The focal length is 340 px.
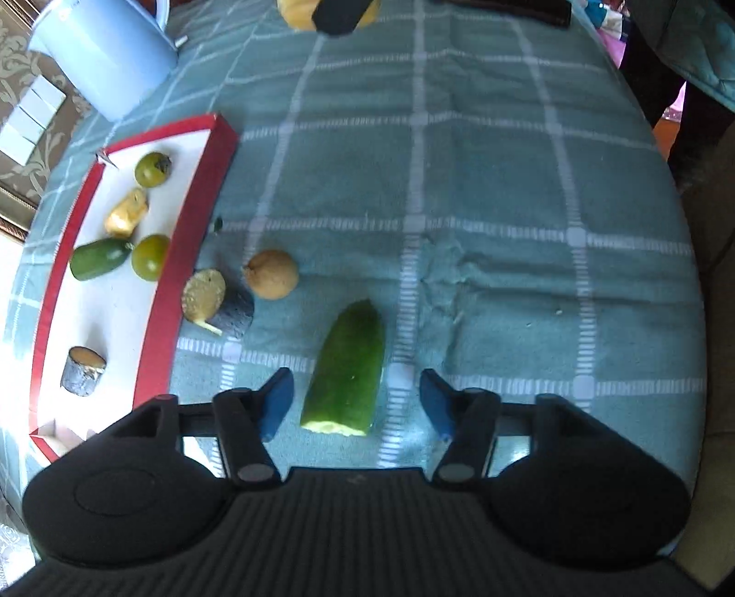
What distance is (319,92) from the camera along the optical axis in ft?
0.842

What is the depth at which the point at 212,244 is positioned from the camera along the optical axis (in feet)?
0.753

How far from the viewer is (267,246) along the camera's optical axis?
216 millimetres

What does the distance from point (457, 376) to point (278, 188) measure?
171 mm

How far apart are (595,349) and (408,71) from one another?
0.816ft

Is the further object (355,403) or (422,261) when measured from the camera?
(422,261)

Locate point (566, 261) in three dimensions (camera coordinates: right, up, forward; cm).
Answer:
(11.9, 1.7, 16.7)

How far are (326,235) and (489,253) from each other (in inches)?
3.83

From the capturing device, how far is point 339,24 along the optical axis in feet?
0.347

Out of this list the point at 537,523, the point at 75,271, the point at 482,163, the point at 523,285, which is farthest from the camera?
the point at 75,271

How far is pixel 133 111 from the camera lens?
357 millimetres

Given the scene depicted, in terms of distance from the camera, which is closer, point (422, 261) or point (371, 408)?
point (371, 408)

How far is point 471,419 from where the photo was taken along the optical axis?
7.9 cm

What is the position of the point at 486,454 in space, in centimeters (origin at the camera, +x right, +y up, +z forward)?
(2.8, -3.5, 6.4)

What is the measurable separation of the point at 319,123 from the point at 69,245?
28.0cm

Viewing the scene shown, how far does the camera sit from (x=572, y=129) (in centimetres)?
19.0

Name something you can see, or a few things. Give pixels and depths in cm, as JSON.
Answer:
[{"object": "dark-skinned cut chunk", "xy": [218, 302], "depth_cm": 17.7}, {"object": "small round brown fruit", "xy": [271, 274], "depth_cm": 18.6}]

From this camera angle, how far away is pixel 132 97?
1.132ft
